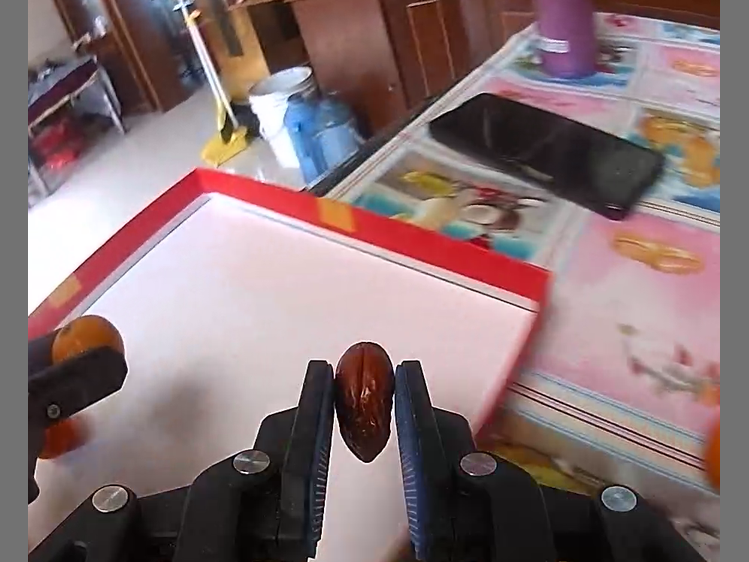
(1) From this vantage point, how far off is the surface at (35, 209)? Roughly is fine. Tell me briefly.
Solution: It's roughly 2.6 m from the lens.
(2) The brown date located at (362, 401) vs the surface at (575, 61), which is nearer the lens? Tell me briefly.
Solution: The brown date located at (362, 401) is the nearer one.
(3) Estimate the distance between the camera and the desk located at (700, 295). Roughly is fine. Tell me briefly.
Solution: Roughly 0.2 m from the viewpoint.
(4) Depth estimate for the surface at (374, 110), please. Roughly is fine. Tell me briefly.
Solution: I'd say 1.6 m.
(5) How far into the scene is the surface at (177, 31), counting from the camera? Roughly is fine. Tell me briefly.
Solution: Somewhere near 3.2 m.
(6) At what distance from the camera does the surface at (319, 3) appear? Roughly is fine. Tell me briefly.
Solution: Somewhere near 1.4 m.
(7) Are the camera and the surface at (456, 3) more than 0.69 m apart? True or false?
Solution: true
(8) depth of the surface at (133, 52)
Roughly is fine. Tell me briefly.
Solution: Roughly 2.9 m.
